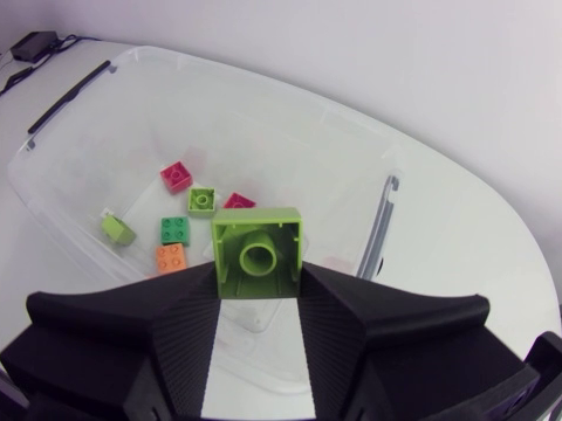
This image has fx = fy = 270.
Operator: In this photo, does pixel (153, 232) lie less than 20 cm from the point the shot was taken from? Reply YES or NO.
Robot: NO
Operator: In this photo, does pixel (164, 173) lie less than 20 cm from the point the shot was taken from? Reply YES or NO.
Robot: NO
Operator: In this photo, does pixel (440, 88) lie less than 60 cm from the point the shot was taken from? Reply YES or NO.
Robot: YES
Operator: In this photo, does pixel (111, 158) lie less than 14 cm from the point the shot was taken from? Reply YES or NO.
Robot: NO
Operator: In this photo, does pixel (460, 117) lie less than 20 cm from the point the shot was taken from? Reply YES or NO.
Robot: NO
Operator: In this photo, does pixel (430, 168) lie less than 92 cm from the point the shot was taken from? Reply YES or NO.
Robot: YES
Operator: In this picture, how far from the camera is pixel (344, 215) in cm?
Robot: about 35.7 cm
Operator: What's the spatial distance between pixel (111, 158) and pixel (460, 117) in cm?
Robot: about 54.9 cm
